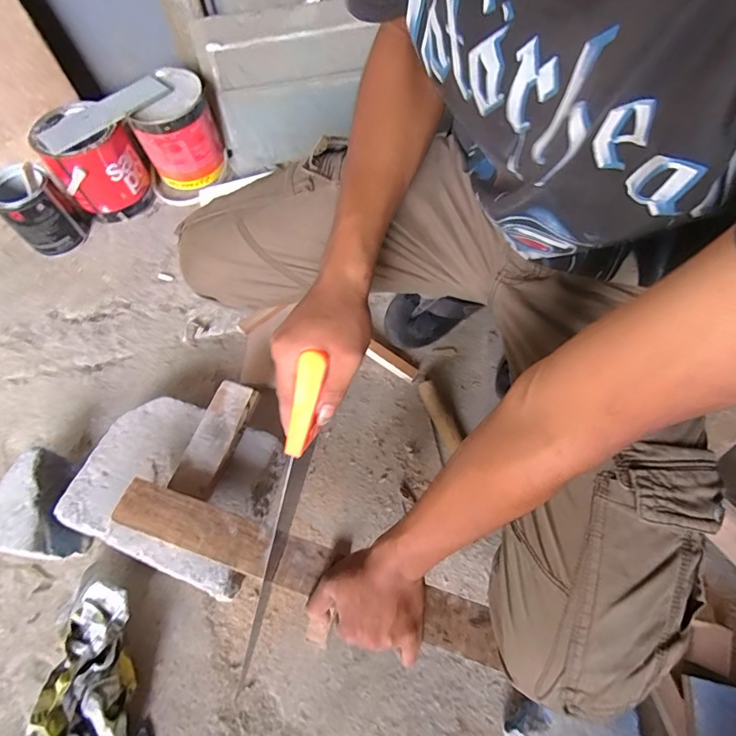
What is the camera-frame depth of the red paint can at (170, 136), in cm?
89.0
